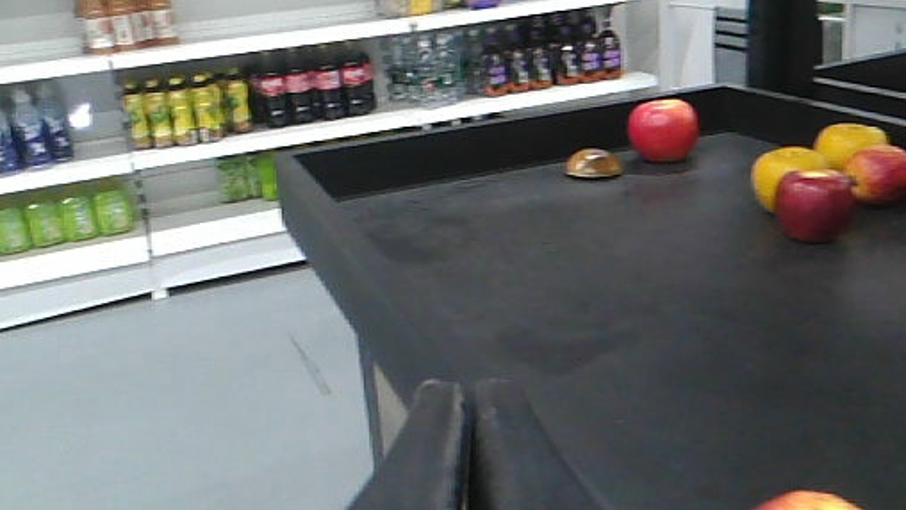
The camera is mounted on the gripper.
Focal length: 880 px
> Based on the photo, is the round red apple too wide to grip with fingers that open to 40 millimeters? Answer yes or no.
yes
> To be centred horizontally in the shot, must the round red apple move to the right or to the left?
left
